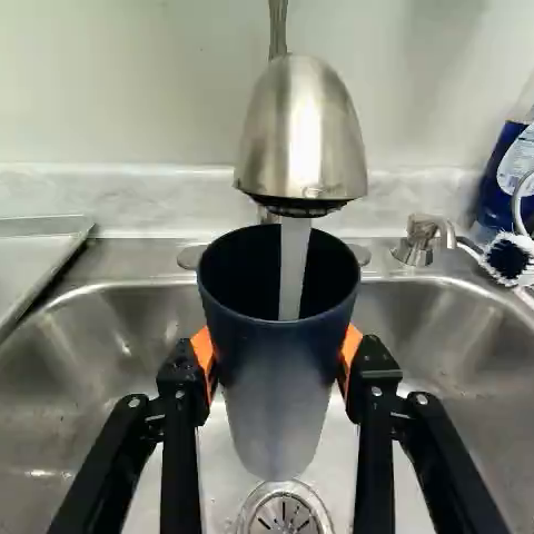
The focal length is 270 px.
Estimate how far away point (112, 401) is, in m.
0.358
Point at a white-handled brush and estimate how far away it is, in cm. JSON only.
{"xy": [518, 258], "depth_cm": 30.8}
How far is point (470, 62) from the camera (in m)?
0.336
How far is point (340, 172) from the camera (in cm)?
9.1
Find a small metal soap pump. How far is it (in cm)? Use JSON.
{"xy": [415, 243], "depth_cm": 36.3}
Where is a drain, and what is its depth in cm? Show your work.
Pixel: (285, 516)
Edge pixels: (241, 507), (325, 507)
Apparent size = 325 - 241 = 84 px
Real size: about 10.1 cm
Distance = focal length * real size / apparent size = 270 * 10.1 / 84 = 32.5 cm
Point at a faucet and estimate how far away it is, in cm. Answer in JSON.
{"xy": [305, 134], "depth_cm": 9.0}
